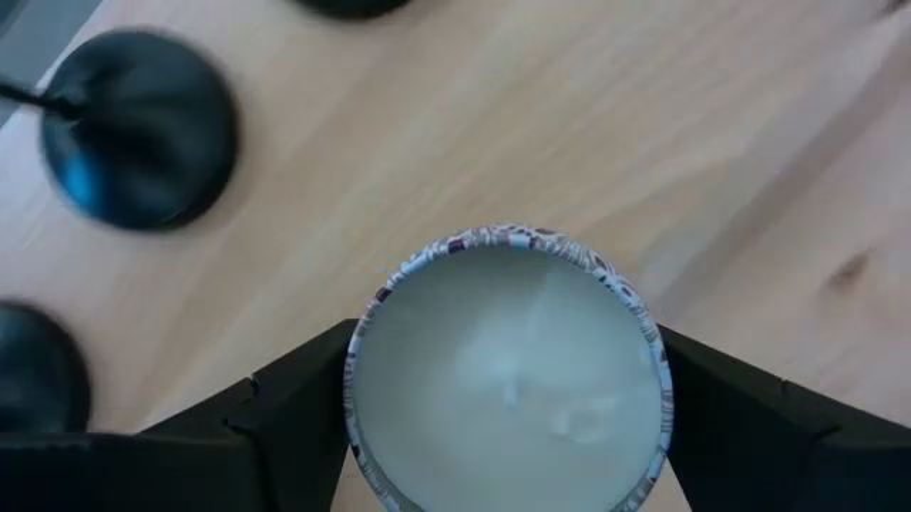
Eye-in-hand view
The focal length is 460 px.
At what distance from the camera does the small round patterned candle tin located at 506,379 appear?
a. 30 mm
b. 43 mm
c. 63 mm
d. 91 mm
d.
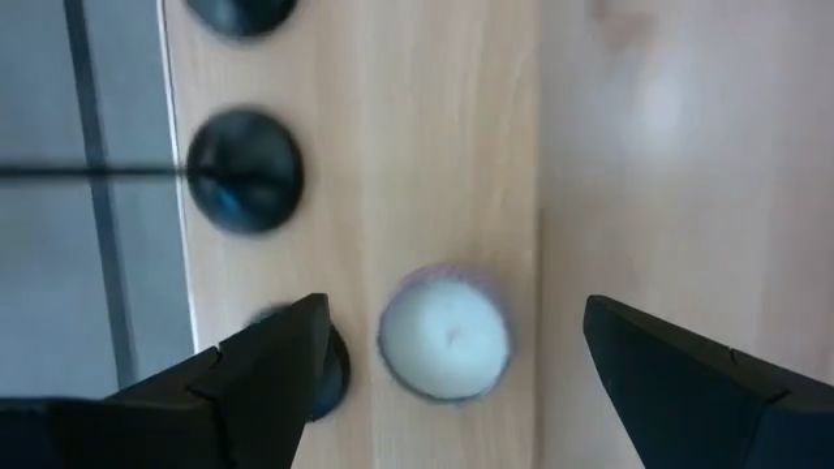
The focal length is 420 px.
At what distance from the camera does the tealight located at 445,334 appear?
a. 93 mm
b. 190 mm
b.
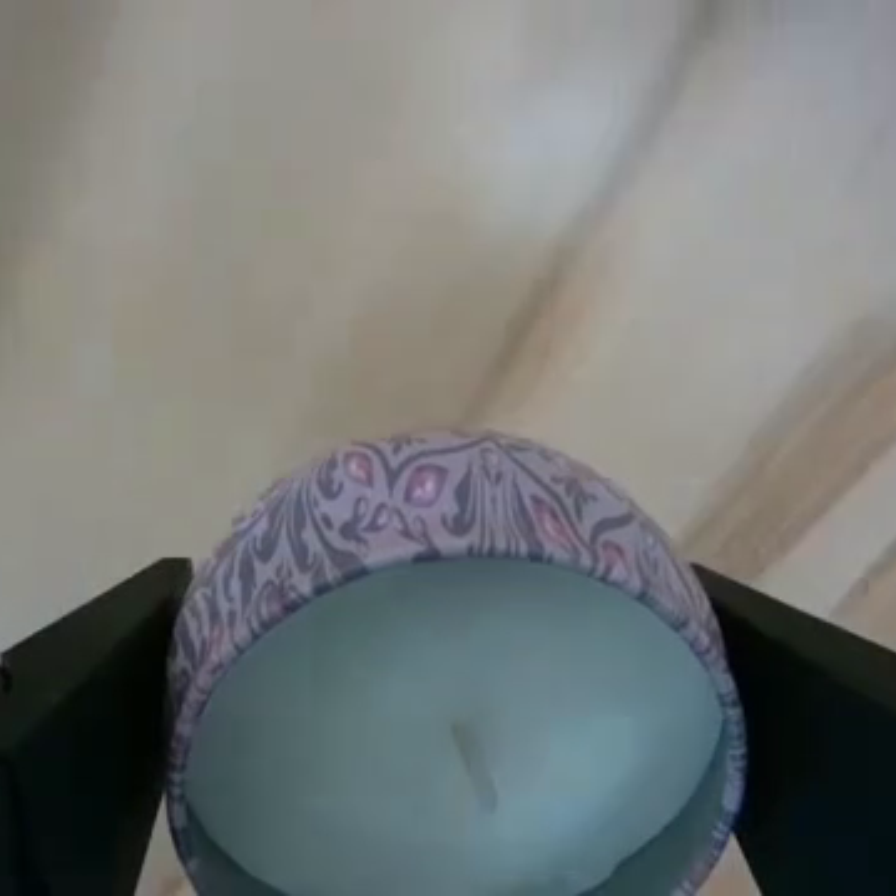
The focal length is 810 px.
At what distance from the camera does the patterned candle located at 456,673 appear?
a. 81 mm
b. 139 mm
a.
